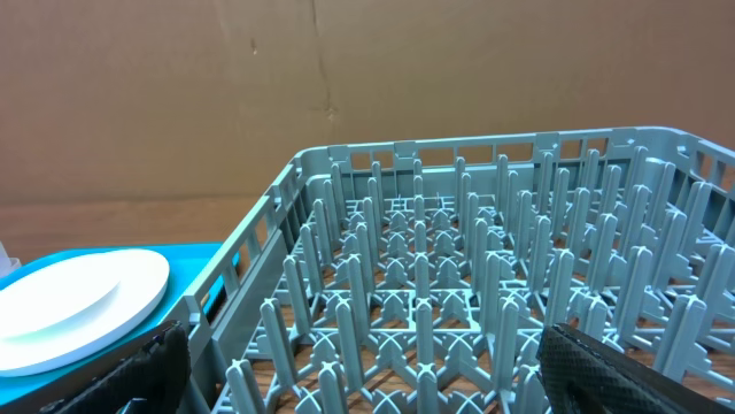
Prompt: Along the gripper's pointing direction, would the white plate at (39,351) lie beyond a 39 centimeters advance?
a: No
b: Yes
Response: a

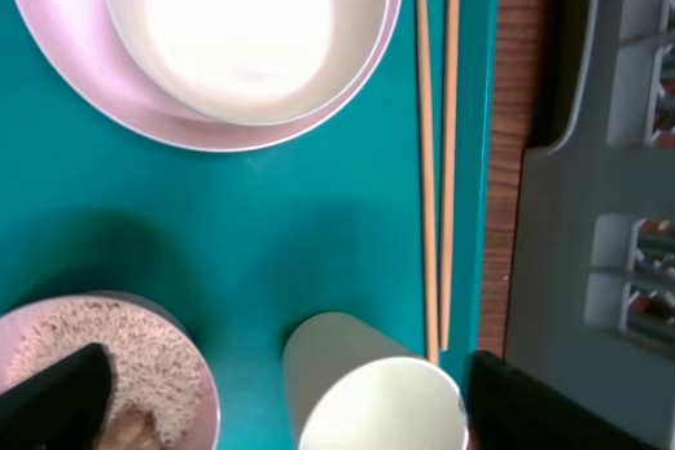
Prompt: Along the gripper's pointing direction, would the bowl at (255,49) lie beyond a 35 centimeters advance?
a: No
b: Yes
Response: a

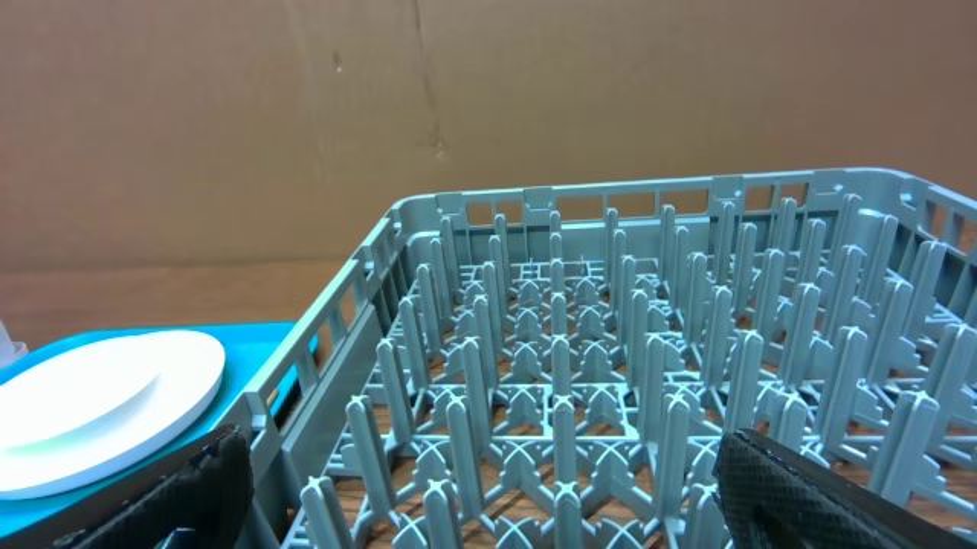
Prompt: Along the gripper's pointing direction, would the white plate at (52,465) lie beyond a 10 centimeters advance?
a: Yes
b: No
Response: a

